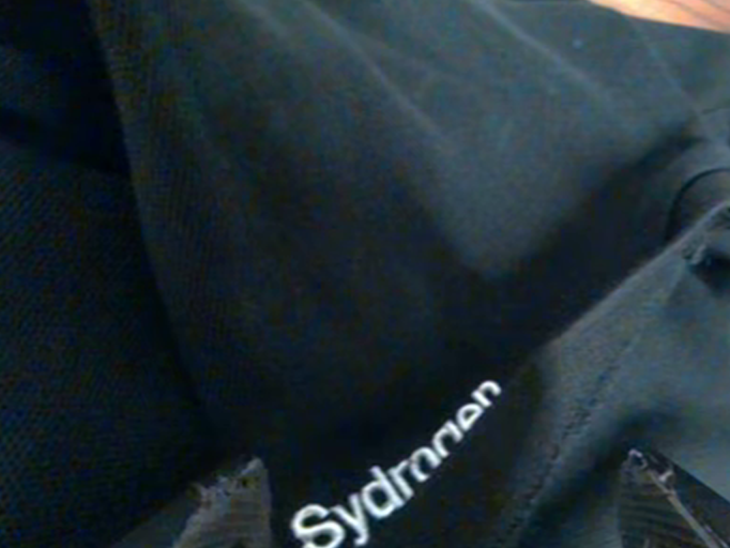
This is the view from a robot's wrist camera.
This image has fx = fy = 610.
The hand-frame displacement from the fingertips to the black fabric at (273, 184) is 36 mm left, 31 mm up and 52 mm forward.
